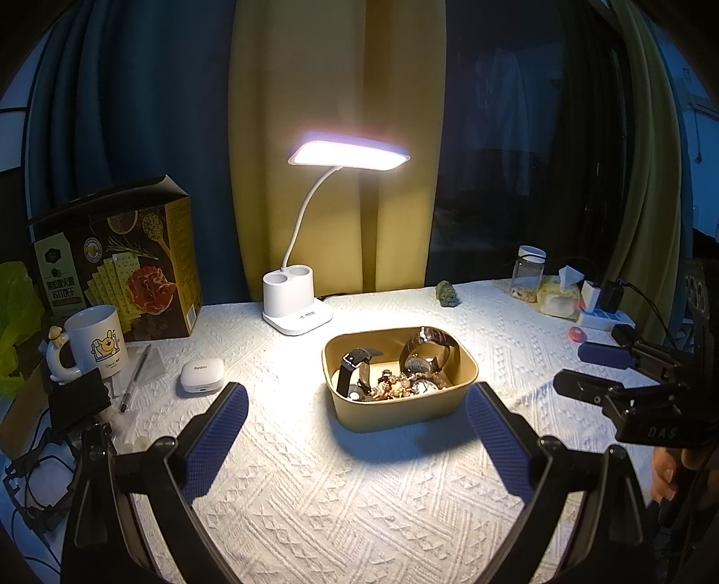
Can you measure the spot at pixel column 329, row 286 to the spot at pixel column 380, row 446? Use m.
~0.342 m
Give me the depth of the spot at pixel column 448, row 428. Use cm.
~26.9 cm
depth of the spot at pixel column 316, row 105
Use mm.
~347 mm
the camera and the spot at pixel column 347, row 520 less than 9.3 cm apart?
no
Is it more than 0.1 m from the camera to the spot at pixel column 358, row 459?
yes
